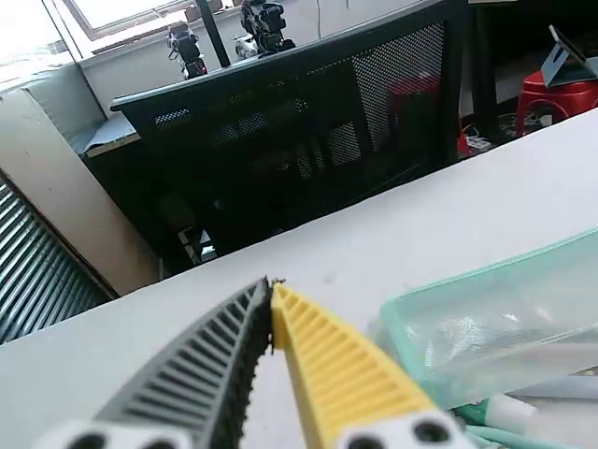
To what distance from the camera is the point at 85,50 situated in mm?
1910

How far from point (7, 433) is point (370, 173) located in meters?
0.537

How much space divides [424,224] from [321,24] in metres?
1.623

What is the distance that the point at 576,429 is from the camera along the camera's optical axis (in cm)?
23.0

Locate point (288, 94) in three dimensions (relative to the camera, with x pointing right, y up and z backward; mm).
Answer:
(-14, 174, -568)

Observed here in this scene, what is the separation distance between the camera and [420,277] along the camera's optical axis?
0.386 metres

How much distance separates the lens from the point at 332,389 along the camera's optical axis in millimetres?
89

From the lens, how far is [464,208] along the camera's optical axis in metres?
0.459

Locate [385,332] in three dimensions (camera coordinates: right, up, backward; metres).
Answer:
(0.070, -0.087, -0.341)

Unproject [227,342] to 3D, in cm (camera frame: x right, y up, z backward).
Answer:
(-1.7, -2.8, -9.9)

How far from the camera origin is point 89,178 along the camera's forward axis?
4.402ft

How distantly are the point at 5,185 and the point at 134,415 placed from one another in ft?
3.568

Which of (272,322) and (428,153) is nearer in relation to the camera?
(272,322)

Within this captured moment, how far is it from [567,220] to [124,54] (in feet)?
6.263

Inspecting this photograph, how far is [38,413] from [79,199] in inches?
36.73

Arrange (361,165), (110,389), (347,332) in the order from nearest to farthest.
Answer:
(347,332)
(110,389)
(361,165)

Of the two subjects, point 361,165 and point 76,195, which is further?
point 76,195

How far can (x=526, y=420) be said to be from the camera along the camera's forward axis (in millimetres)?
243

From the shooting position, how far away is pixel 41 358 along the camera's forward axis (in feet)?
1.613

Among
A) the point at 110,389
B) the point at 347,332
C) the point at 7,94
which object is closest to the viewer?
the point at 347,332

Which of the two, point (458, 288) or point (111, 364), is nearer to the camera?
point (458, 288)

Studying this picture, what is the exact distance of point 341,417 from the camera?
0.271 ft

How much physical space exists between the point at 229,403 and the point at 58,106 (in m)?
1.601
